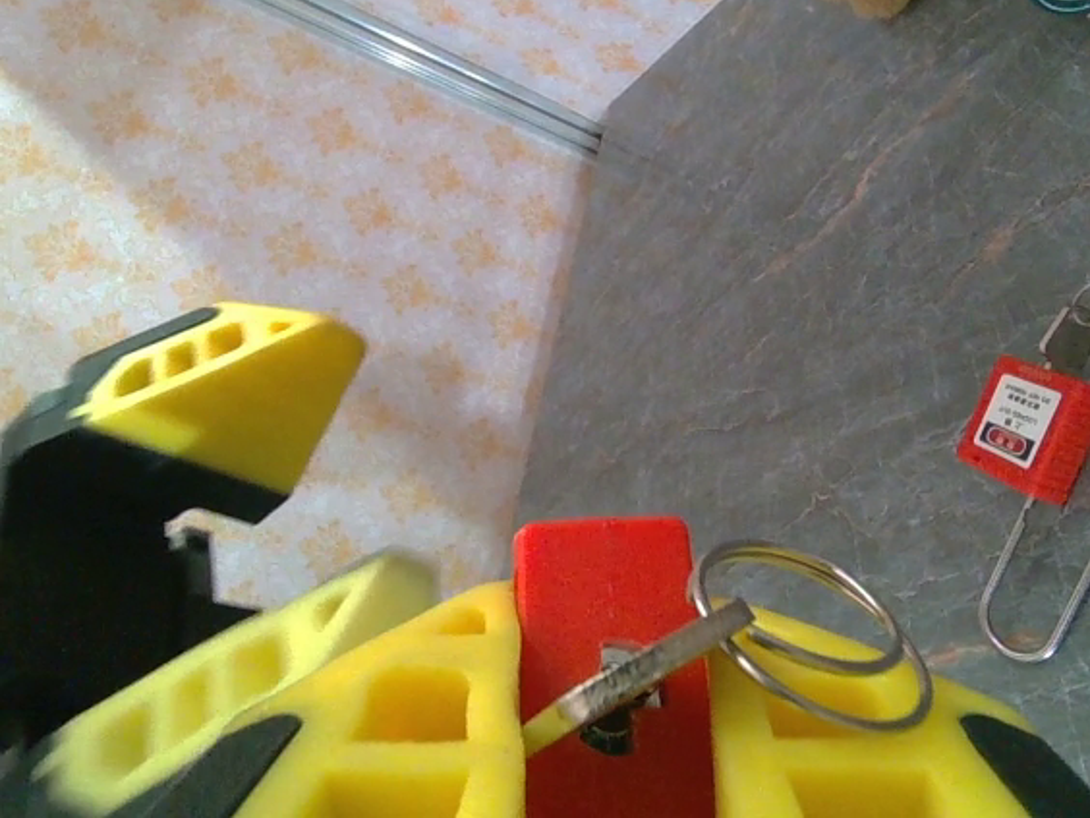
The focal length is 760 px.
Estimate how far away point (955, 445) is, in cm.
32.7
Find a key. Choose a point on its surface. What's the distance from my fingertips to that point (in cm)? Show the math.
Where the fingertips would meet: at (629, 632), depth ≈ 9.3 cm
Key: at (615, 687), depth ≈ 6.5 cm
Ahead = object depth − fingertip depth = 6.5 − 9.3 = -2.8 cm
Right of the fingertips ≈ -0.1 cm
Down from the fingertips ≈ -0.6 cm
Distance = √(ahead² + right² + down²) = √((-2.8)² + (-0.1)² + (-0.6)²) = 2.9 cm
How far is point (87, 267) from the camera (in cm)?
69.1
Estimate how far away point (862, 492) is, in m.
0.36
